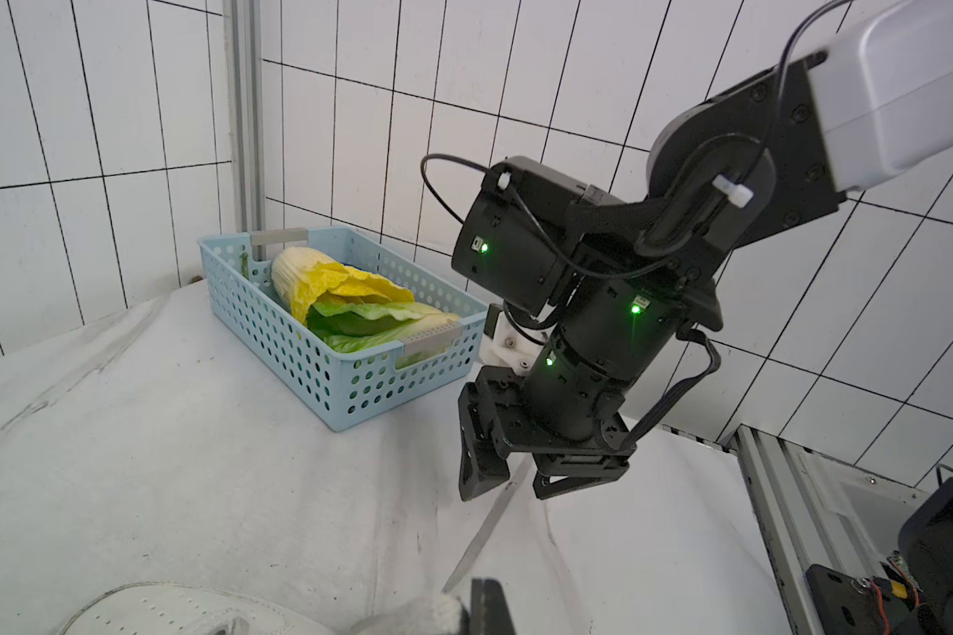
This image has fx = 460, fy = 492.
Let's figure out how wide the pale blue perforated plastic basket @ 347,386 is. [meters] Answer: 0.290 m, roughly.
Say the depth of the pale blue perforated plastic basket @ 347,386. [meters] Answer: Roughly 0.384 m from the viewpoint.
